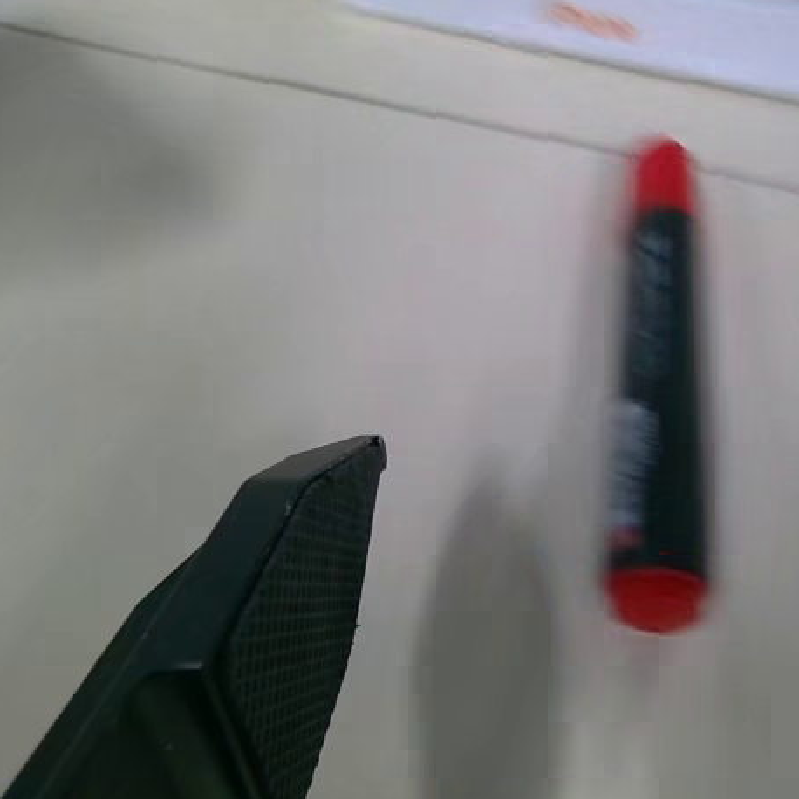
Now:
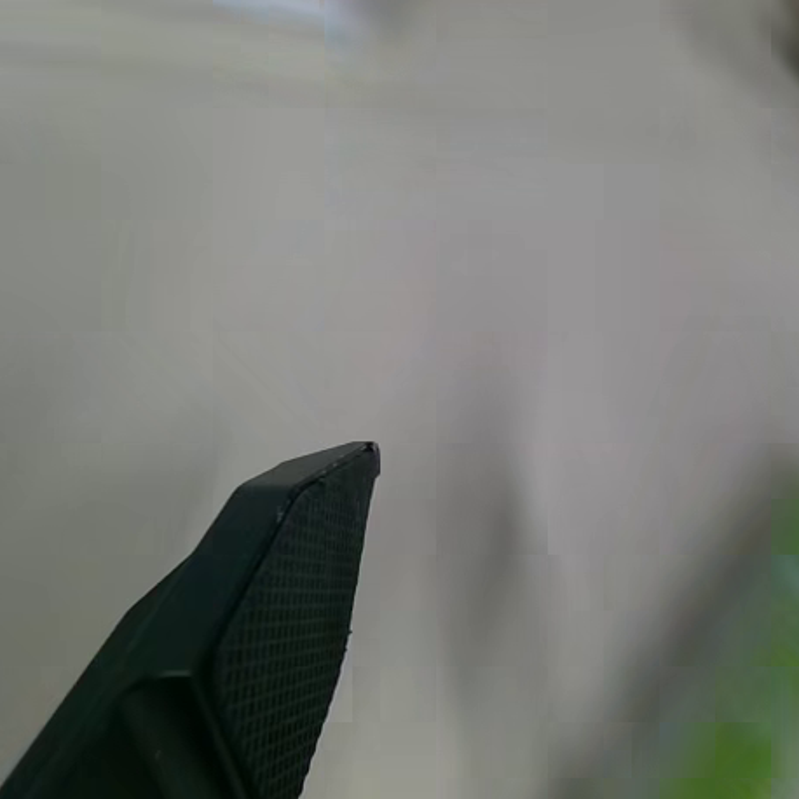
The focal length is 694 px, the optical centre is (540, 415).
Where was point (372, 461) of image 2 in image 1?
on the gripper
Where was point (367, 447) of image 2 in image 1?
on the gripper
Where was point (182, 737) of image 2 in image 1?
on the gripper
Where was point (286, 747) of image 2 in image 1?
on the gripper
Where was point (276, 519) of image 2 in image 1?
on the gripper
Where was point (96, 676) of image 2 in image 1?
on the gripper
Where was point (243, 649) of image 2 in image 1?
on the gripper
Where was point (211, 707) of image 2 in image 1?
on the gripper
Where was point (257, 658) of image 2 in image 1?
on the gripper
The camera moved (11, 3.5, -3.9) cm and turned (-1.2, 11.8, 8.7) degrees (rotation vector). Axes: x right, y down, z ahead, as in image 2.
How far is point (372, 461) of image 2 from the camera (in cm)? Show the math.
Match in image 1: it moves with the camera, so can't triangulate
Depth: about 10.3 cm
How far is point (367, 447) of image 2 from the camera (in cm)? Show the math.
Match in image 1: it moves with the camera, so can't triangulate
Depth: about 10.1 cm
